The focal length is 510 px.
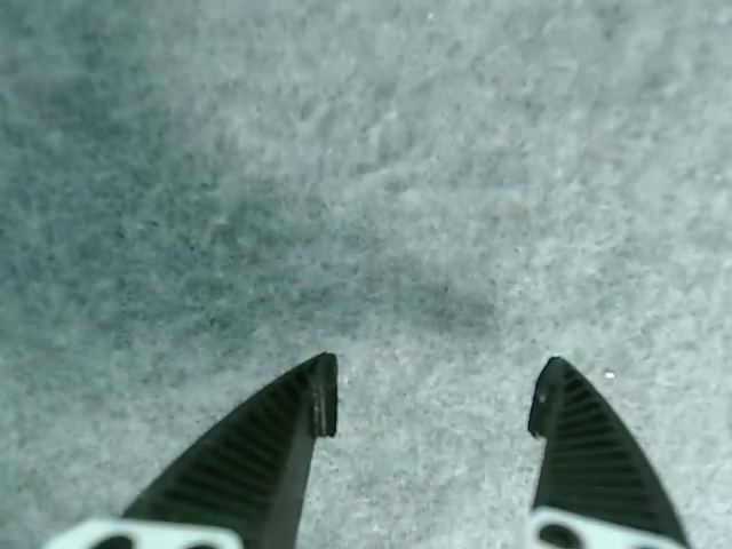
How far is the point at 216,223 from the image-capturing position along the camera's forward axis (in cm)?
12.9

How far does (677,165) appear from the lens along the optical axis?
0.124 m

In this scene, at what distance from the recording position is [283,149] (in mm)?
124

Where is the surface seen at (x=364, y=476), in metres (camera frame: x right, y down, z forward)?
(-0.004, 0.056, 0.145)

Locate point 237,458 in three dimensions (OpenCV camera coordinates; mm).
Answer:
(-24, 31, 88)

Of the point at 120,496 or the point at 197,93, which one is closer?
the point at 197,93

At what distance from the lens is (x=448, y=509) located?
0.148 meters

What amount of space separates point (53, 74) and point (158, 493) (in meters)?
0.100

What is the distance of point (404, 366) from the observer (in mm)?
138

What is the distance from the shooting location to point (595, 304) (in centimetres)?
13.4

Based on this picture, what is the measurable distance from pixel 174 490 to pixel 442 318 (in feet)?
0.251

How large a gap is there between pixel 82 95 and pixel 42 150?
0.67 inches

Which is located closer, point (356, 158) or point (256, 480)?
point (256, 480)

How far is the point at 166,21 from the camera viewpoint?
11.8cm

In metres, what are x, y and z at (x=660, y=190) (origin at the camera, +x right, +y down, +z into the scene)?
(0.069, -0.021, 0.126)

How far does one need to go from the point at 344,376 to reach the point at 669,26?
0.115 metres

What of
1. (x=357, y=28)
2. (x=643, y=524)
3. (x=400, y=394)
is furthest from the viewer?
(x=400, y=394)

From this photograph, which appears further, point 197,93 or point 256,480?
point 197,93

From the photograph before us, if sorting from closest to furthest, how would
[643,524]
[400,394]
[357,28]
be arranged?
[643,524] < [357,28] < [400,394]

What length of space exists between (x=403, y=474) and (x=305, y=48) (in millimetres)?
114

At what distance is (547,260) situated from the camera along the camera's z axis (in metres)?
0.131

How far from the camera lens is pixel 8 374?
13.8 cm
